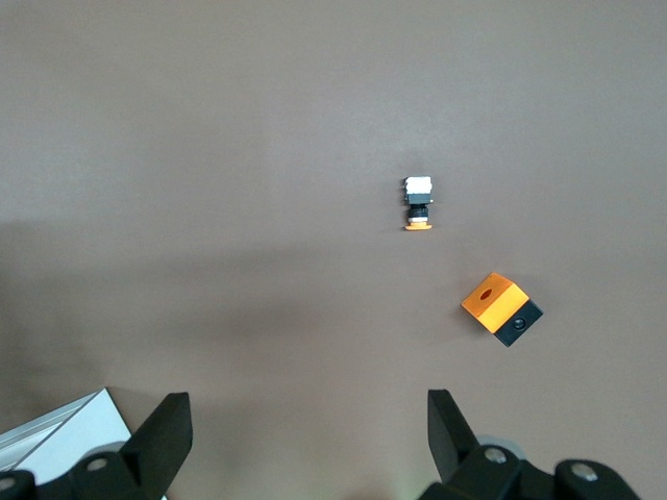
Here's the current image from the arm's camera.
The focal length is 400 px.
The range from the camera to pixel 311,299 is 62.8 centimetres.
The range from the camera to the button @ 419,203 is 58.0 centimetres.
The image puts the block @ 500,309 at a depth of 55.7 centimetres.
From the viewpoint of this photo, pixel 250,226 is 60.8 centimetres away.
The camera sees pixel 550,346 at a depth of 64.6 centimetres.
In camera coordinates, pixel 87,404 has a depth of 59.1 centimetres.
